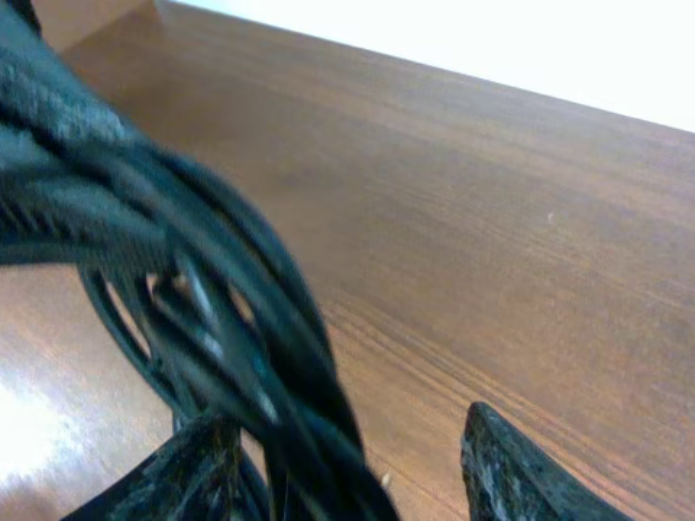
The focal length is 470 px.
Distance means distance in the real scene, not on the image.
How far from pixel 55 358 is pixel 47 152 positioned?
1.485 feet

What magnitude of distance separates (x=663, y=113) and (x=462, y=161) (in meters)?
0.23

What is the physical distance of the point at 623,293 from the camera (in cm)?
41.6

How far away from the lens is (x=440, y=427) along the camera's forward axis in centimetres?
37.0

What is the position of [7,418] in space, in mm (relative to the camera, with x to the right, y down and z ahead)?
(-311, 145, 433)

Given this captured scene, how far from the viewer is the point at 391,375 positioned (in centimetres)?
40.3

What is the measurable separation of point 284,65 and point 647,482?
2.251 ft

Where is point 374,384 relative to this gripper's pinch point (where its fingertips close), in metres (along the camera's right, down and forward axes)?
(0.022, 0.071, 0.305)

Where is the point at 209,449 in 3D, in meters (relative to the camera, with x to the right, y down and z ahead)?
(-0.022, 0.030, 0.075)

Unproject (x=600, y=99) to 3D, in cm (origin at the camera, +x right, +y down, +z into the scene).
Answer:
(30.6, -19.6, 56.0)

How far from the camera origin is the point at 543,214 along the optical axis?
18.94 inches

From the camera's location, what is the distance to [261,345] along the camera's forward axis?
0.295ft

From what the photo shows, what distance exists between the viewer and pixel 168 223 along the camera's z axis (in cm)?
8.9

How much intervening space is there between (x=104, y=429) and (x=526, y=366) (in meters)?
0.37

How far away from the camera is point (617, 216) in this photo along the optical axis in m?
0.47

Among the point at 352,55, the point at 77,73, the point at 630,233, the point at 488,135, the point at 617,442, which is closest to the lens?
the point at 617,442

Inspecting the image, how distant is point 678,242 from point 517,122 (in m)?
0.23

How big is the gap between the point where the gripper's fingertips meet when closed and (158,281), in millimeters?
51

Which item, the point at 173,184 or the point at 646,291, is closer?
the point at 173,184

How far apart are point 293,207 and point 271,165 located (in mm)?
84

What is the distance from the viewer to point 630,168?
50.1 cm

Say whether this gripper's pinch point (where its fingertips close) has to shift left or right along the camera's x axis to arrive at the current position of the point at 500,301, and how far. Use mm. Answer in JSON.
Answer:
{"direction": "right", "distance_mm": 139}

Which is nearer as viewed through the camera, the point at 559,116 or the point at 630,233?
the point at 630,233

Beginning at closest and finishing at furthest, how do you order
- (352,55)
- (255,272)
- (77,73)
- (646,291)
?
(255,272)
(646,291)
(352,55)
(77,73)

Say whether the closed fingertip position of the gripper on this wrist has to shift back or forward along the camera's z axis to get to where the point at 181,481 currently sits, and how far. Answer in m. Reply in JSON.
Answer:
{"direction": "back", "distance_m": 0.030}

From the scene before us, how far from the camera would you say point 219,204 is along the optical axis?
92 millimetres

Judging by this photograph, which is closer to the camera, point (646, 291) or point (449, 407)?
point (449, 407)
